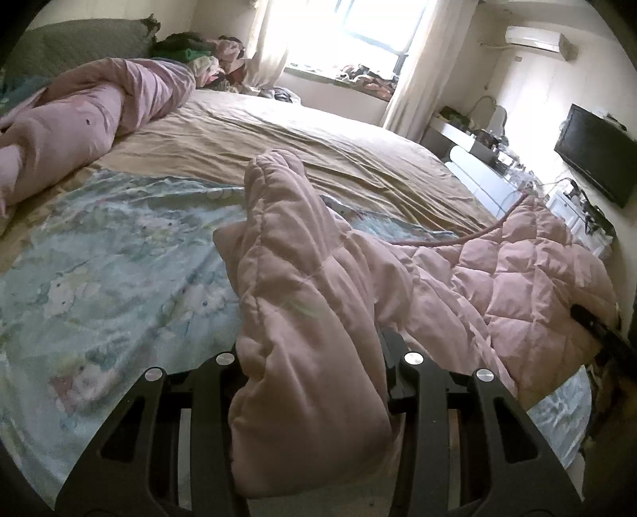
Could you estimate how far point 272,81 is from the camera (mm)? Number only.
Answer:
1912
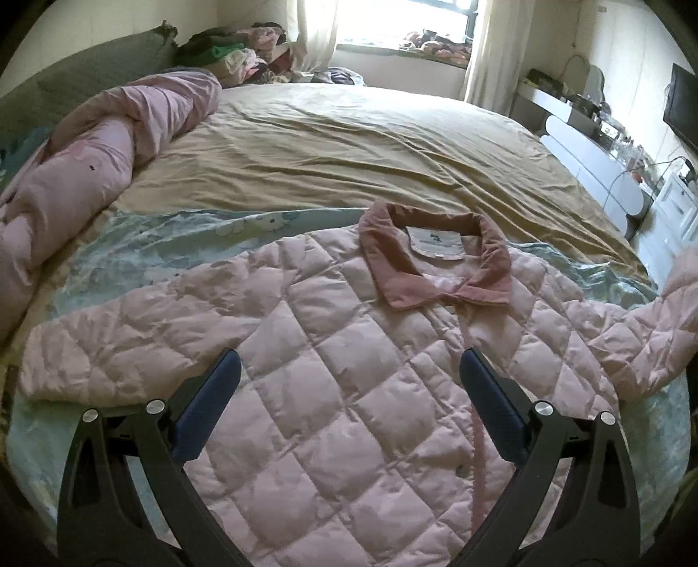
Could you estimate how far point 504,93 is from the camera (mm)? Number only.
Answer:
1751
